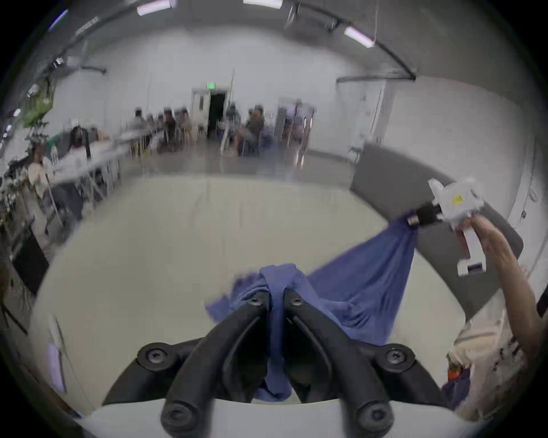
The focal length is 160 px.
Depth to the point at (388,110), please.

16.8 ft

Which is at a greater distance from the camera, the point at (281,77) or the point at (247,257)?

the point at (281,77)

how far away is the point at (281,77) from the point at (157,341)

25.0 ft

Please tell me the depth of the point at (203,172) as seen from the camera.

8.8 ft

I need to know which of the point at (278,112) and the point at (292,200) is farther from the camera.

the point at (278,112)

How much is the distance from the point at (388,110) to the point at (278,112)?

16.9 ft

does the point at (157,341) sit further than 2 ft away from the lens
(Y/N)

N

